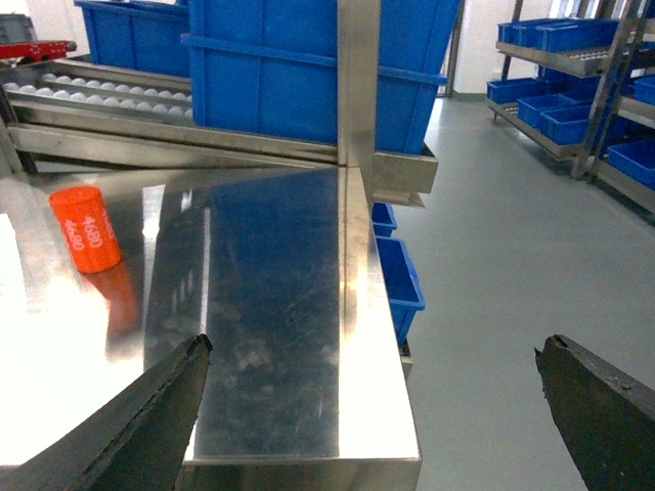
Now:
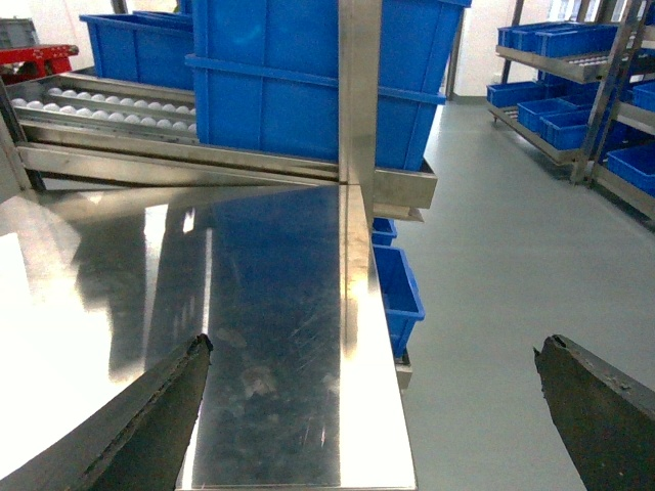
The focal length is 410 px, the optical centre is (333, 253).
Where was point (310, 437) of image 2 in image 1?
[307, 408]
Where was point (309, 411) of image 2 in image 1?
[306, 383]
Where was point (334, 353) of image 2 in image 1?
[332, 326]
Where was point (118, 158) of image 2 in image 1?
[112, 139]
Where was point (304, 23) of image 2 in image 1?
[302, 0]
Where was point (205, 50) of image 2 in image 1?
[201, 28]
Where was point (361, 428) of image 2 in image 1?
[361, 399]
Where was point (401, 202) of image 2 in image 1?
[402, 186]
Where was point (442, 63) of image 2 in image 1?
[443, 45]
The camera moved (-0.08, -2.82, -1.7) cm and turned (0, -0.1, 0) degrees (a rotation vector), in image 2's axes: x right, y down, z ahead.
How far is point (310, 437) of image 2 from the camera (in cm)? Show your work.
Match in image 1: (307, 408)
Lens distortion: small
With the camera's turn undone = (307, 408) rotated by (0, 0.1, 0) degrees = (308, 408)
Parallax in y = 408 - 437 = -29 px
Pixels from centre = 408 - 253 = 155 px
Depth = (focal length · move down - pixels from centre · move ahead) / parallax = (410 · (-2.82) - 155 · (-1.7)) / (-29) = (-1156.2 - (-263.5)) / (-29) = -892.7 / (-29) = 30.8 cm
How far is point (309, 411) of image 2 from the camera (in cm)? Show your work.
Match in image 1: (306, 383)
Lens distortion: small
With the camera's turn undone = (306, 383) rotated by (0, 0.1, 0) degrees = (307, 383)
Parallax in y = 383 - 411 = -28 px
Pixels from centre = 383 - 253 = 130 px
Depth = (focal length · move down - pixels from centre · move ahead) / parallax = (410 · (-2.82) - 130 · (-1.7)) / (-28) = (-1156.2 - (-221)) / (-28) = -935.2 / (-28) = 33.4 cm
